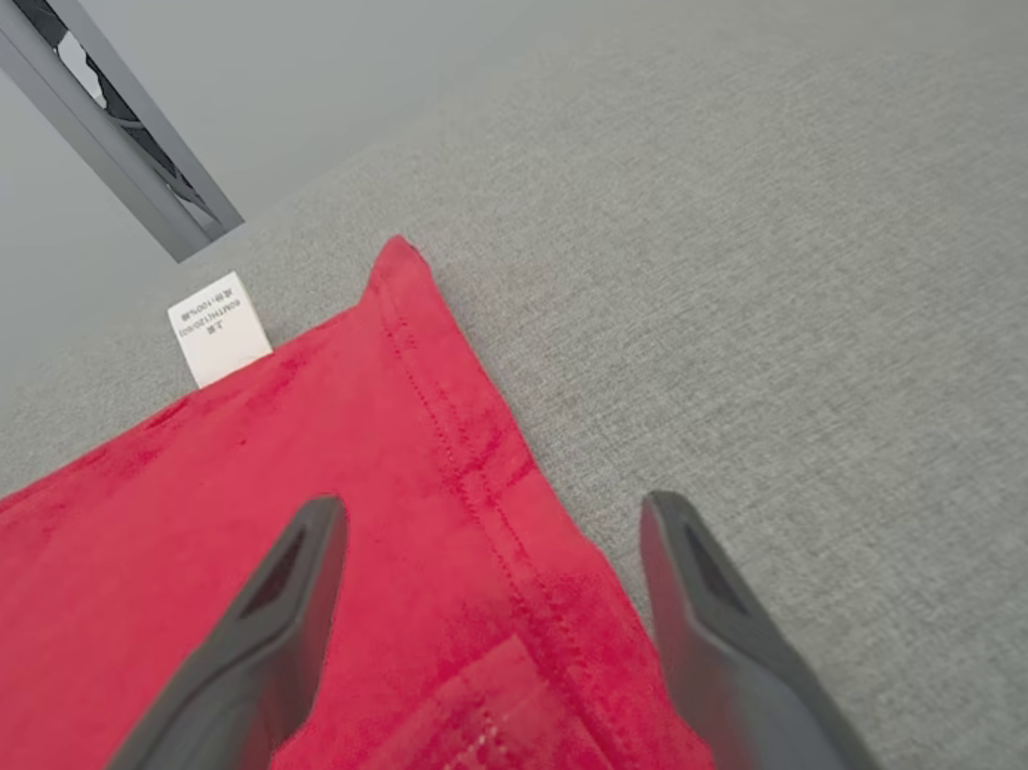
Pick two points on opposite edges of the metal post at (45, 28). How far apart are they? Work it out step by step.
Actual size ≈ 7.4 cm
Endpoints: (0, 67), (78, 0)
Size in pixels = √((78 - 0)² + (67 - 0)²) = 103 px
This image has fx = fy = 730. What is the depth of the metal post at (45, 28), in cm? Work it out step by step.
Depth = focal length × actual size / size in pixels = 730 × 7.4 / 103 = 52.4 cm
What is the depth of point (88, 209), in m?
0.594
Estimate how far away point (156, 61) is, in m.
0.553
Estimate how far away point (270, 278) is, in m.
0.279
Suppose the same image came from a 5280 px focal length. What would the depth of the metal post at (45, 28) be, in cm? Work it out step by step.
Depth = focal length × actual size / size in pixels = 5280 × 7.4 / 103 = 379.3 cm
